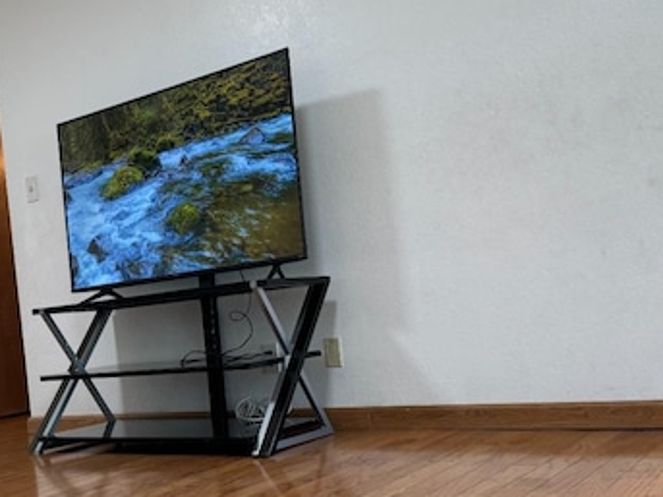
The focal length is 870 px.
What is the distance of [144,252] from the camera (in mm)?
3156

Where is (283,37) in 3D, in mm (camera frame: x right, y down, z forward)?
(-178, -764, 3214)

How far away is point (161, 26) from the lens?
353cm

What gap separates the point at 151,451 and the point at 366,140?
1.32 meters

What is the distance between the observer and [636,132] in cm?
252

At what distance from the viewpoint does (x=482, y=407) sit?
2.76 meters

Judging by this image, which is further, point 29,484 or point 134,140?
point 134,140

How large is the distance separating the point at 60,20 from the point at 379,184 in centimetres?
181

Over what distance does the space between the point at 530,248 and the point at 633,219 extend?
306 millimetres

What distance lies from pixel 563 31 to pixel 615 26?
0.49ft

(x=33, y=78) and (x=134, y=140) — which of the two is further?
(x=33, y=78)

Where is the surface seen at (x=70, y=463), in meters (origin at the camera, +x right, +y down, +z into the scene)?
(-0.92, 0.76, 2.99)

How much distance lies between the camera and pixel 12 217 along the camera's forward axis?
405cm

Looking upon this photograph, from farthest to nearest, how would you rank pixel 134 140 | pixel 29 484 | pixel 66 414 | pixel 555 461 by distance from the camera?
pixel 66 414, pixel 134 140, pixel 29 484, pixel 555 461

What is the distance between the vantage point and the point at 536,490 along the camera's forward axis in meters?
1.88

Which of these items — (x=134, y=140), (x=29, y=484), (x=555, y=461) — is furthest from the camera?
(x=134, y=140)

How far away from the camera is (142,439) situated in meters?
2.95

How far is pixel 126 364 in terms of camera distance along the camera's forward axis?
3.34 meters

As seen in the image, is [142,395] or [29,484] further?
[142,395]

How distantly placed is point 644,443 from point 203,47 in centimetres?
215

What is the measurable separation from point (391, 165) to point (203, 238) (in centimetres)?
69

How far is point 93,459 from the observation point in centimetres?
302

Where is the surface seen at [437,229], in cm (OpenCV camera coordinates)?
(34, -6, 285)
